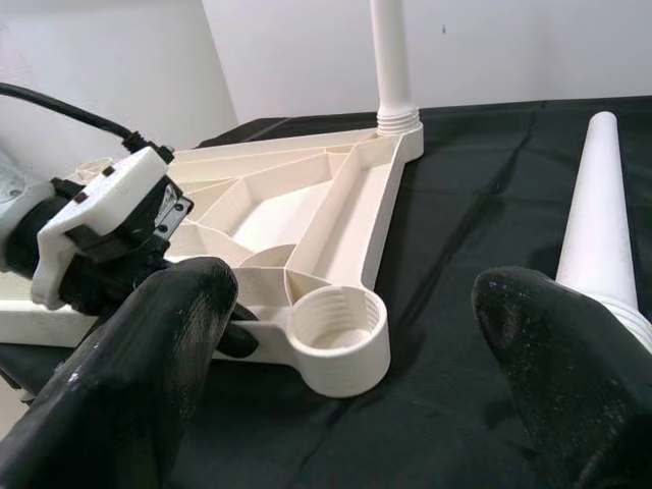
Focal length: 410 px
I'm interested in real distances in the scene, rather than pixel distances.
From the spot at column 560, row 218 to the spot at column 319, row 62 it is 613 mm.
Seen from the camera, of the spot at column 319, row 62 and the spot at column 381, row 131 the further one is the spot at column 319, row 62.
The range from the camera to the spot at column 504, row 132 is 522 mm.
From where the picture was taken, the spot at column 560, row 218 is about 329 mm away.
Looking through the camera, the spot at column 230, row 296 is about 98 mm away.
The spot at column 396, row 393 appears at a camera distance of 213 mm.
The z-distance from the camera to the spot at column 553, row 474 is 71 mm.
